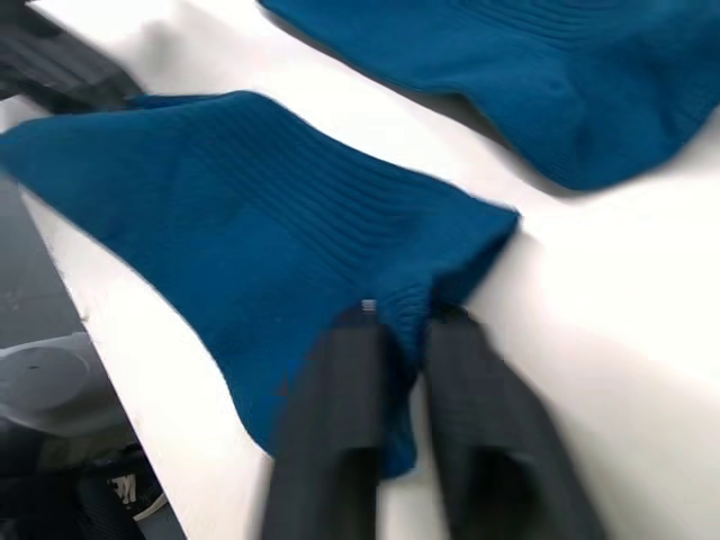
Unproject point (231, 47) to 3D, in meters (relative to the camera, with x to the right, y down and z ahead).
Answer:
(-0.056, -0.097, 0.191)

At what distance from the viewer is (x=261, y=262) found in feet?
0.44

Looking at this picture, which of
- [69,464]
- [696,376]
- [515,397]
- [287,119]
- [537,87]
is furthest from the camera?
[69,464]

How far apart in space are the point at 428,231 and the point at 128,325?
0.325 feet

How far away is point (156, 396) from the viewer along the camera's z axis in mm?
127

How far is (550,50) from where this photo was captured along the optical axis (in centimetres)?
14.3

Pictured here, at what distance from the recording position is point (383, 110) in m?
0.15

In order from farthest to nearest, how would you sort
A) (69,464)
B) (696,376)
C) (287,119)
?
1. (69,464)
2. (287,119)
3. (696,376)

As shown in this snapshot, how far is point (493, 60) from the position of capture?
0.15 m

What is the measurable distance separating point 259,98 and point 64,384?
0.809 ft

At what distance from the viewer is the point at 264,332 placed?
0.404ft

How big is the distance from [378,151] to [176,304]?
0.08 metres

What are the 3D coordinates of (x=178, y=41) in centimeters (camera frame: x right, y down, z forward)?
(-8.5, -10.7, 20.4)

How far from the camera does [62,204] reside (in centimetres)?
16.1

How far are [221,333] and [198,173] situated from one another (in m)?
0.06

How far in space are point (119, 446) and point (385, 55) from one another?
0.30 metres

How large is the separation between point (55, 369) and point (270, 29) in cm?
25.8

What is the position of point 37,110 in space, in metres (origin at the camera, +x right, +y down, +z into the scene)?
(-0.151, -0.074, 0.204)

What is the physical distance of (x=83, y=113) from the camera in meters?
0.16

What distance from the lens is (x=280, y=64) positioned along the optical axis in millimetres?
177

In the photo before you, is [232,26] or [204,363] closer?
[204,363]

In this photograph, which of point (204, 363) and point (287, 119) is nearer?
point (204, 363)

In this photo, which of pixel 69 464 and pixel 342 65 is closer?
pixel 342 65
